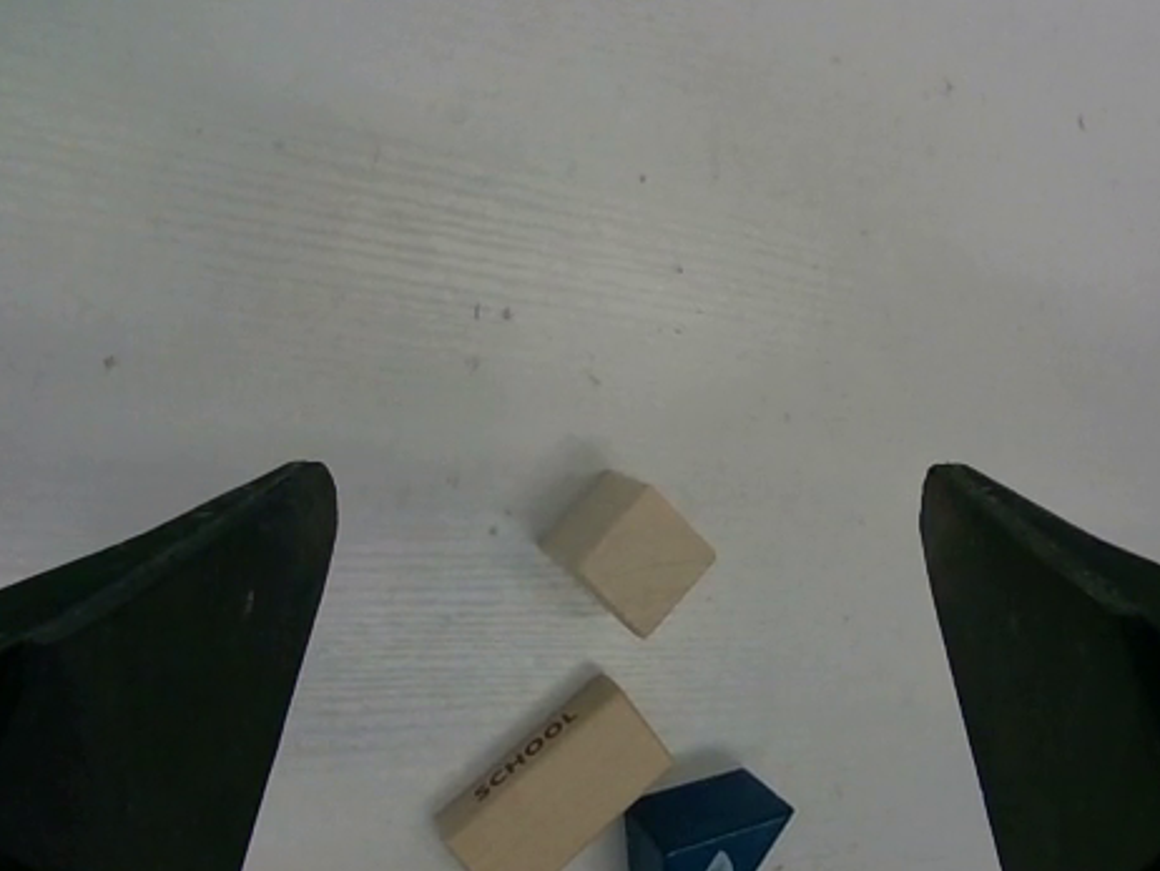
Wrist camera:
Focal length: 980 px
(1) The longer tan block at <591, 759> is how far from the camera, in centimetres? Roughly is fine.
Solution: approx. 26 centimetres
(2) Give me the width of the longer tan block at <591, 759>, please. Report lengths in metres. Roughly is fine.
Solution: approx. 0.03 metres
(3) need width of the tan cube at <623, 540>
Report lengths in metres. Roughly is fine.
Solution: approx. 0.04 metres
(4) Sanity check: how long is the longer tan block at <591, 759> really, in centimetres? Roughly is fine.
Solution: approx. 6 centimetres
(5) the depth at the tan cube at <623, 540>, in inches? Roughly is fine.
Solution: approx. 10 inches
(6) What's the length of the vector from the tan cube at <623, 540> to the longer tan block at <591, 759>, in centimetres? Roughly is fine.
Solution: approx. 6 centimetres
